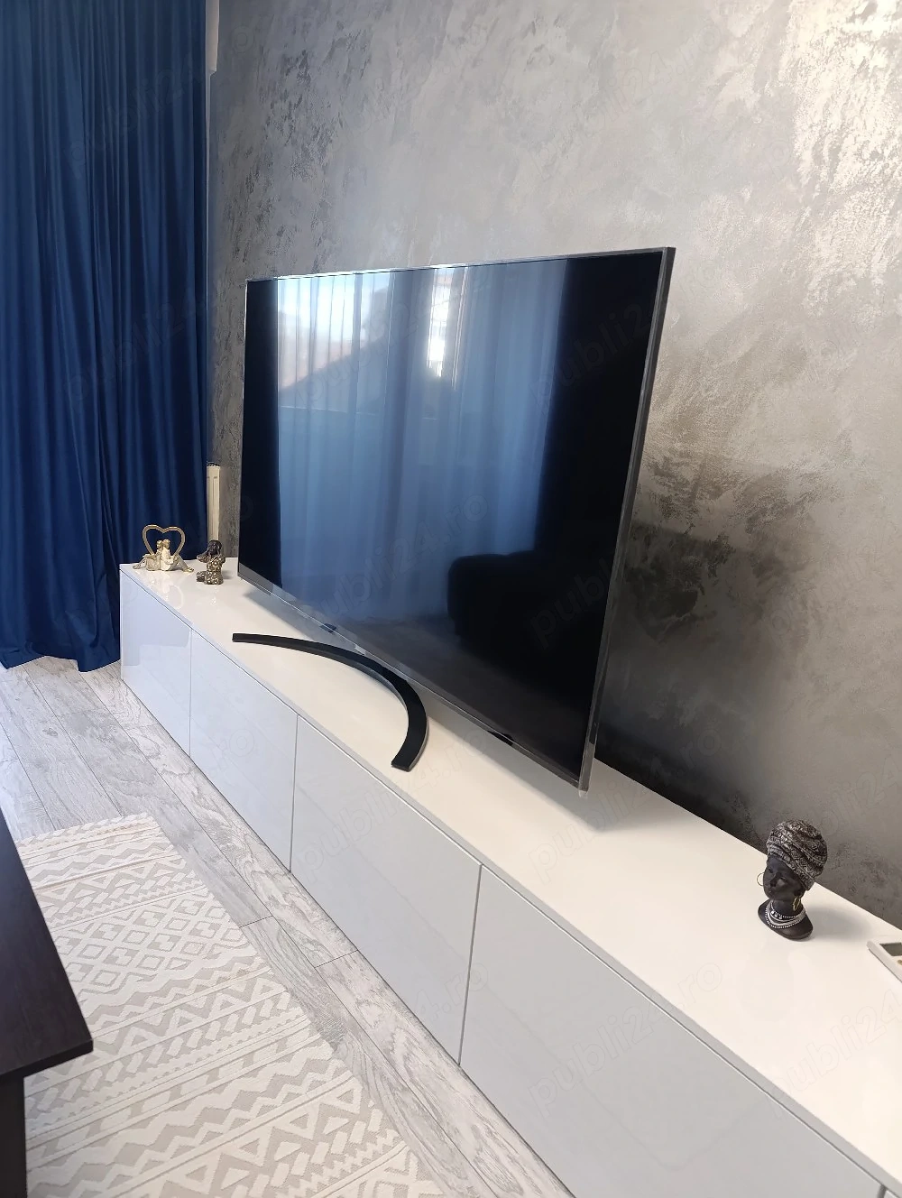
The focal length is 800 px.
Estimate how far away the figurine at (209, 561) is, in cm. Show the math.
Edge pixels: (211, 539), (211, 585)
Actual span ≈ 14.4 cm
Apparent span = 585 - 539 = 46 px
Distance = focal length · actual span / apparent span = 800 · 14.4 / 46 = 250.4 cm
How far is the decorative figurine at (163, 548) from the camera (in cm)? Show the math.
Edge pixels: (135, 568), (192, 568)
Actual span ≈ 18.9 cm
Apparent span = 192 - 135 = 57 px
Distance = focal length · actual span / apparent span = 800 · 18.9 / 57 = 265.3 cm
